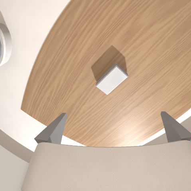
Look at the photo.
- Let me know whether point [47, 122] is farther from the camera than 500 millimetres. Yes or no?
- no
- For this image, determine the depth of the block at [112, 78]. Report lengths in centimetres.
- ~17.6 centimetres
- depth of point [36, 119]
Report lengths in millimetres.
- ~281 millimetres
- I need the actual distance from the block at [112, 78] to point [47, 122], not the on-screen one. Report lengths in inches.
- ~8.1 inches
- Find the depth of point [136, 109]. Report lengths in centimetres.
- ~22.4 centimetres
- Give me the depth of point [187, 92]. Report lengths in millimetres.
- ~185 millimetres
